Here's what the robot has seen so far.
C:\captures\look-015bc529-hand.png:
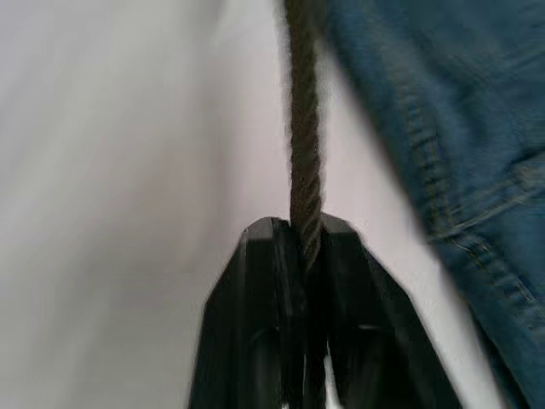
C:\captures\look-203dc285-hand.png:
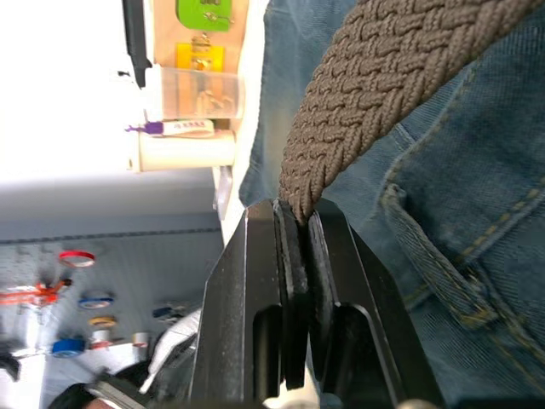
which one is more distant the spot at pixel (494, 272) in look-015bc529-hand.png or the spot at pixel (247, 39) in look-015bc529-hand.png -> The spot at pixel (247, 39) in look-015bc529-hand.png is farther.
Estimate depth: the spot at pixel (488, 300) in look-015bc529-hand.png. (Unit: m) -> Roughly 0.163 metres.
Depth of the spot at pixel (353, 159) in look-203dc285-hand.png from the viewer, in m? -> That's 0.070 metres.
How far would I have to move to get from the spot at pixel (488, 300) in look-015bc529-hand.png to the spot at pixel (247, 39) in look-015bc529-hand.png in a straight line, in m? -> roughly 0.196 metres
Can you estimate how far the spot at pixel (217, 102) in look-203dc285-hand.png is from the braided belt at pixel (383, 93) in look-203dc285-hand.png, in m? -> Around 0.430 metres.
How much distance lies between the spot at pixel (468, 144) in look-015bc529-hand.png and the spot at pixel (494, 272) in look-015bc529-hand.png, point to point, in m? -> I get 0.065 metres.
